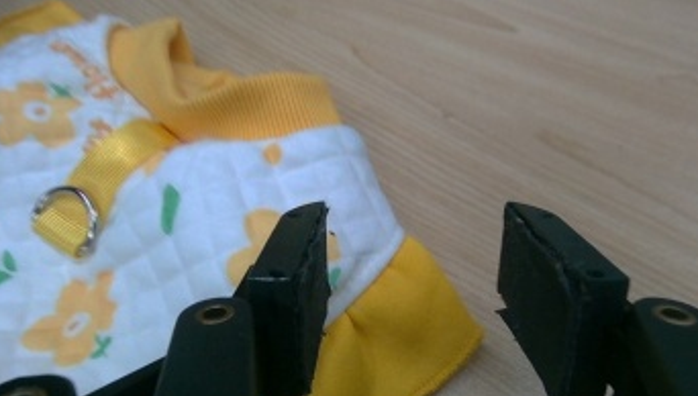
[request] whats closer to the camera pixel column 623, row 162 or pixel column 307, row 335
Format: JSON
[reply] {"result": "pixel column 307, row 335"}
[request] Give me the range from the camera to pixel column 19, row 341. Answer in cm. Format: JSON
[reply] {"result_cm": 13.2}
[request] Distance of pixel column 119, row 245 from the lens? Answer in cm. Format: JSON
[reply] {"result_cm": 13.6}
[request] What is the depth value of pixel column 631, row 384? Answer in cm. Format: JSON
[reply] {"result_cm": 6.2}
